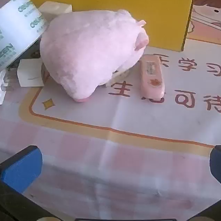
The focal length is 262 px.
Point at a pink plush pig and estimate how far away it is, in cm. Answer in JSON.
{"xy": [91, 49], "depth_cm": 23.3}
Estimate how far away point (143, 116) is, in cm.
27.0
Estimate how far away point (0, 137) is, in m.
0.239
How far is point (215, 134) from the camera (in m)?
0.256
